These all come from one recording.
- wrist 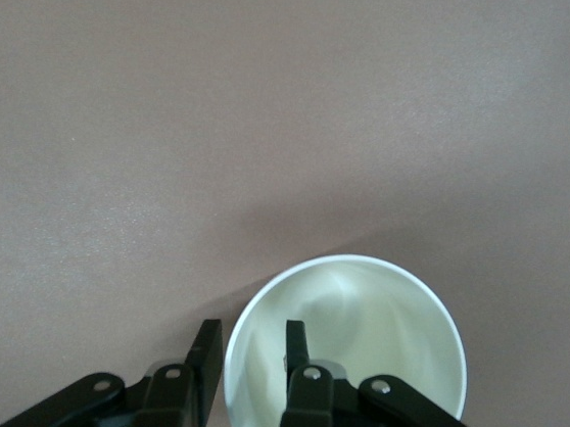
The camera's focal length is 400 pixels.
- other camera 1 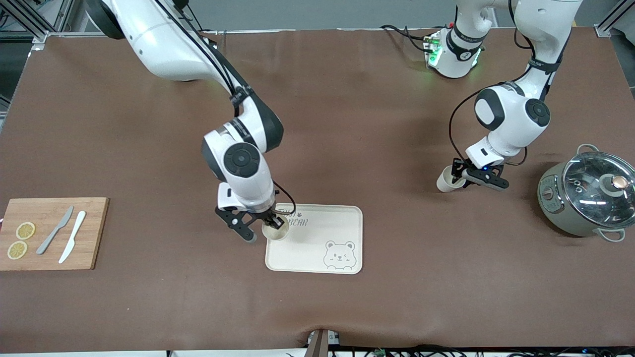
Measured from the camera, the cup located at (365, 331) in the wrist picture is 19.2 centimeters away.
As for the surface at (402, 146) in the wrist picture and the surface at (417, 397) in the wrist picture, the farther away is the surface at (402, 146) in the wrist picture.
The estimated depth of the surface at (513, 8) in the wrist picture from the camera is 22.8 centimeters.
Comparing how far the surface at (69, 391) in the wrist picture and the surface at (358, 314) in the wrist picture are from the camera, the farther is the surface at (358, 314) in the wrist picture.
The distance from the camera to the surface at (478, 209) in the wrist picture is 22.0 centimeters.
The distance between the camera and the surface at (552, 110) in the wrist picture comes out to 22.7 centimeters.
